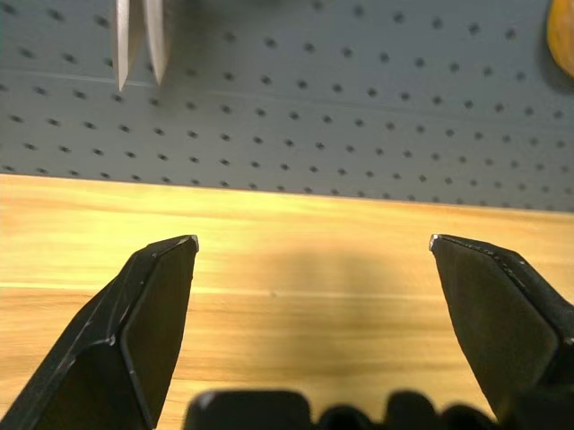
the depth at pixel <335, 161>? Report lengths in cm. Tell me briefly. That's 27.1 cm.
the depth at pixel <372, 251>? Report lengths in cm. Tell me briefly. That's 26.3 cm.
the depth at pixel <343, 28>? Report lengths in cm. Tell me briefly. That's 19.5 cm.
the depth at pixel <121, 232>? Report lengths in cm. Tell me briefly. That's 24.6 cm.
the depth at pixel <228, 97>? Report lengths in cm. Tell me briefly. That's 22.5 cm.
the depth at pixel <261, 257>? Report lengths in cm. Tell me briefly. That's 24.7 cm.
Q: distance between pixel <261, 257> and pixel <335, 161>? Report lengths in cm. Tell me briefly. approx 9.3 cm
Need depth of pixel <56, 41> from the camera. Report lengths in cm. Tell me briefly. Maybe 19.6 cm.
